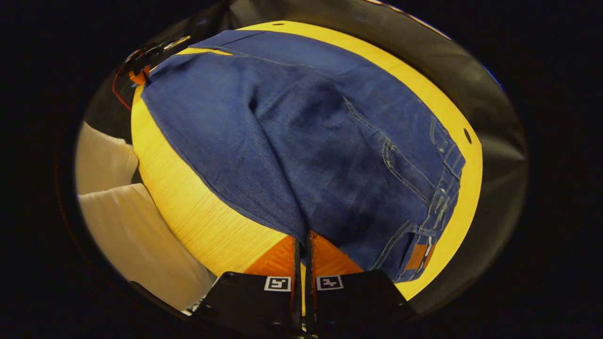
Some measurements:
<question>How far is the spot at [215, 223] away from the spot at [375, 224] in meters?</question>
<answer>0.171 m.</answer>
<question>Give me the depth of the spot at [375, 224]. I need it in meters.</question>
<answer>0.137 m.</answer>
<question>The spot at [332, 222] from the spot at [307, 215], distance in meters?</question>
<answer>0.026 m.</answer>
<question>What's the depth of the spot at [215, 223] in this frame in meters?</question>
<answer>0.136 m.</answer>
